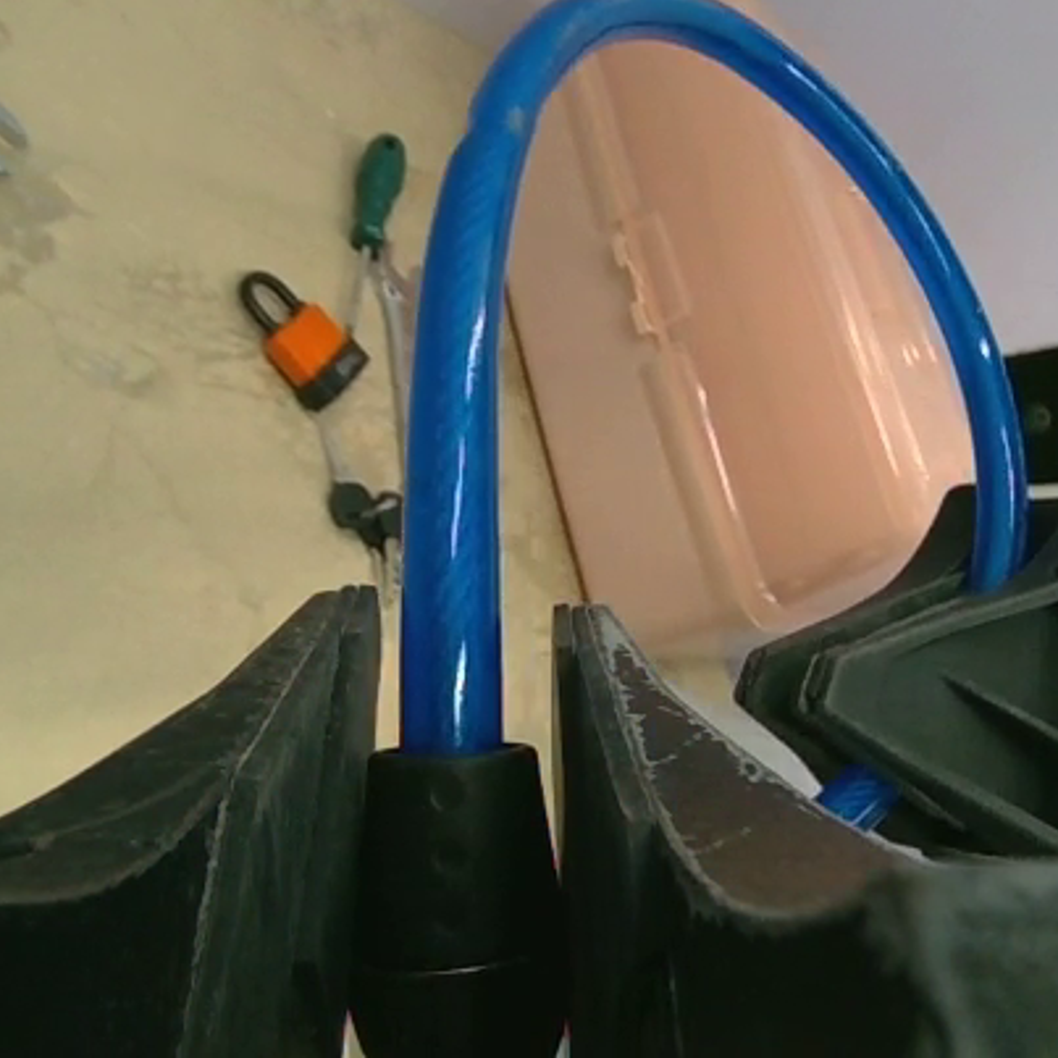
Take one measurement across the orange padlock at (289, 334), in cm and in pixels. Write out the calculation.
Real size ≈ 7.0 cm
Endpoints: (238, 283), (342, 387)
Apparent size = √((342 - 238)² + (387 - 283)²) = 147 px
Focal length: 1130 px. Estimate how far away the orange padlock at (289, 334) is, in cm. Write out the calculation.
Distance = focal length × real size / apparent size = 1130 × 7.0 / 147 = 53.8 cm
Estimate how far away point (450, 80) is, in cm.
83.0
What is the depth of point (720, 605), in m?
0.620
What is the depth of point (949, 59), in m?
0.811
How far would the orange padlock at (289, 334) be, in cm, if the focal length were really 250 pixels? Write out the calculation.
Distance = focal length × real size / apparent size = 250 × 7.0 / 147 = 11.9 cm
